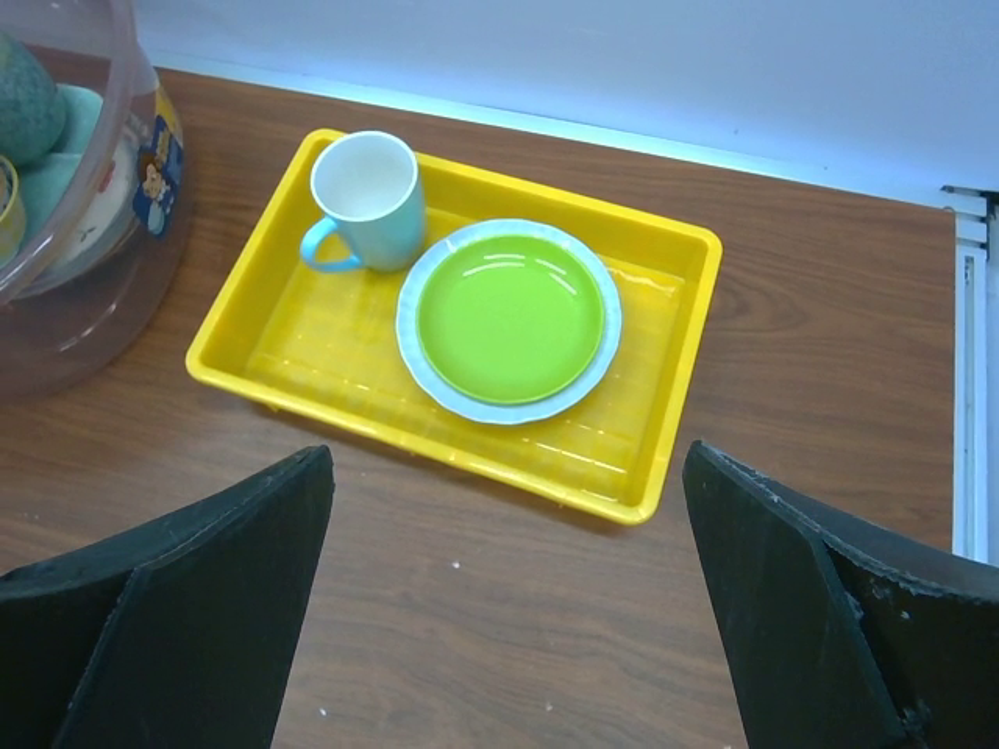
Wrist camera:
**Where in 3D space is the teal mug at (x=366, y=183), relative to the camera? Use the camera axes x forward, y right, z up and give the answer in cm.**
(48.4, -11.5, 15.9)

